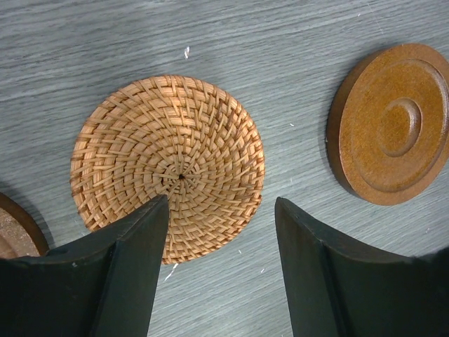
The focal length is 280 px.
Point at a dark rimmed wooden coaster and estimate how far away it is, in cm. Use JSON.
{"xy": [22, 239], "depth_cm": 12.9}
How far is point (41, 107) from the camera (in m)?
0.129
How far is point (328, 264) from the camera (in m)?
0.070
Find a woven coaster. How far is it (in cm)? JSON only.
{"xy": [172, 136], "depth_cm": 14.6}
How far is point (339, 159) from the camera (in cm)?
17.4
